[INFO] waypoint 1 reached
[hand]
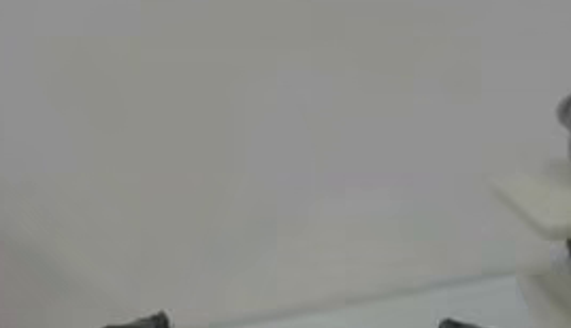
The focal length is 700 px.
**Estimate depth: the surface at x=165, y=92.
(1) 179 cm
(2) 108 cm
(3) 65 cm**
3

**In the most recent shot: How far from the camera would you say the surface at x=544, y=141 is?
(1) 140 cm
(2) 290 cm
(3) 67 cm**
3

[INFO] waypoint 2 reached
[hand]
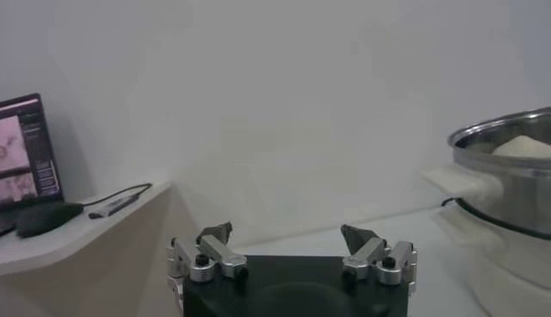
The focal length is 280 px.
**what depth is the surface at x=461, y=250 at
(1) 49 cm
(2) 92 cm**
1

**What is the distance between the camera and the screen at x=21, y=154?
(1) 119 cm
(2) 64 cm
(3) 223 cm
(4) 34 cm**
2

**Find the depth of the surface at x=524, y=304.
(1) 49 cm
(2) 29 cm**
2

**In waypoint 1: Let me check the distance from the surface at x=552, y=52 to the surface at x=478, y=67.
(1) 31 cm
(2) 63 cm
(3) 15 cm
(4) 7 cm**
4

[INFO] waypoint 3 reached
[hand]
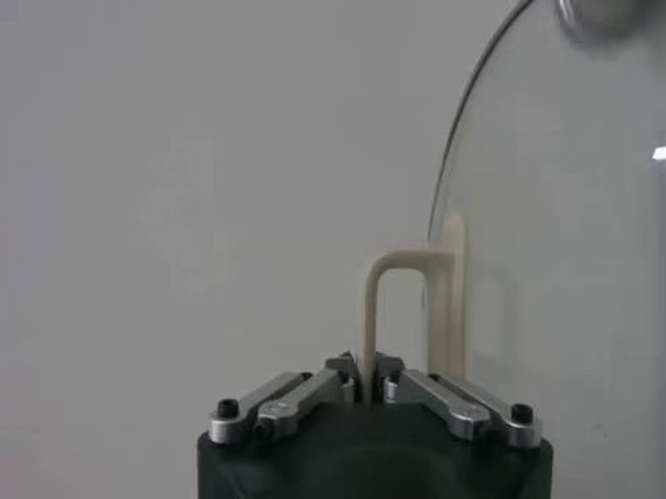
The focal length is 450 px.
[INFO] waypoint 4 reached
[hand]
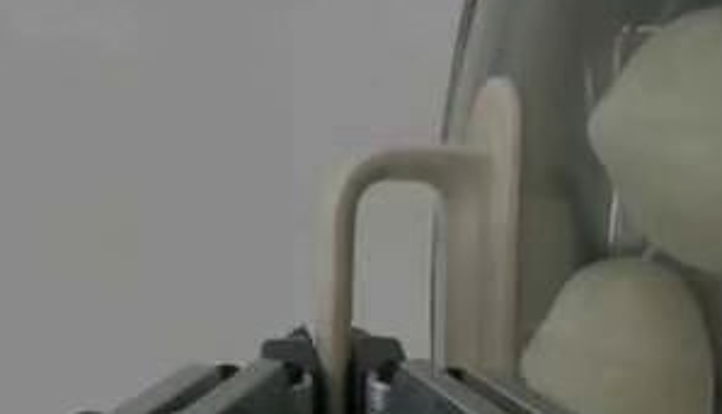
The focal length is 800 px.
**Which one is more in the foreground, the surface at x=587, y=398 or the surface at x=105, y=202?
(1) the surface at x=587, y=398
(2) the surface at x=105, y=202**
1

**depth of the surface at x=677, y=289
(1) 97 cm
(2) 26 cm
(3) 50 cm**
2

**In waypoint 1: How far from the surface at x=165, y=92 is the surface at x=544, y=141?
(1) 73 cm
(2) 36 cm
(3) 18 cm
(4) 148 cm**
2

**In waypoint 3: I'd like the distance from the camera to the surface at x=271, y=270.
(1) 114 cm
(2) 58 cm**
2

